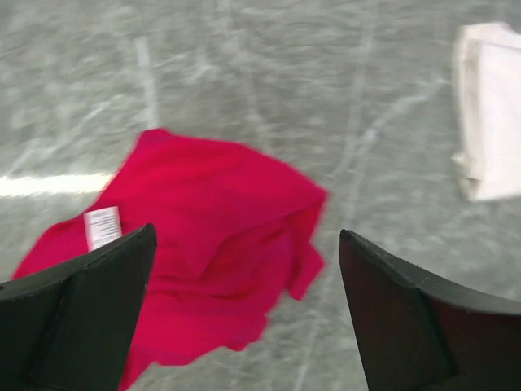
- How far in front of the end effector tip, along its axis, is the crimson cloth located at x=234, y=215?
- Something like 7.2 centimeters.
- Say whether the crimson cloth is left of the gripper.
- Yes.
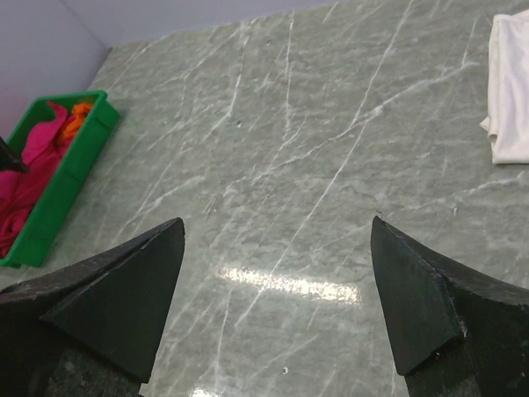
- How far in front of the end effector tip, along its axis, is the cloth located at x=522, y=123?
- Something like 22.9 centimeters.
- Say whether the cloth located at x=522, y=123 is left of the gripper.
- No.
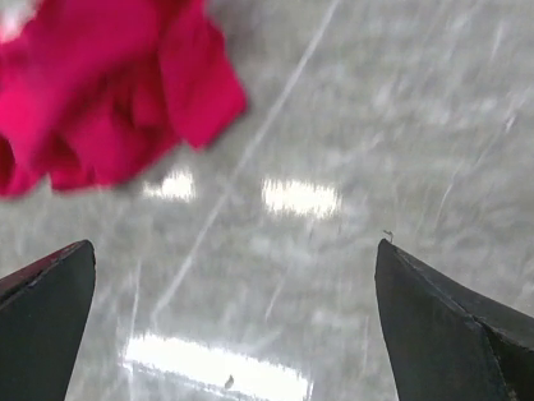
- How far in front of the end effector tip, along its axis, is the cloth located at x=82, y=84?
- Something like 21.3 centimeters.
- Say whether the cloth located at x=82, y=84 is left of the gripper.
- Yes.
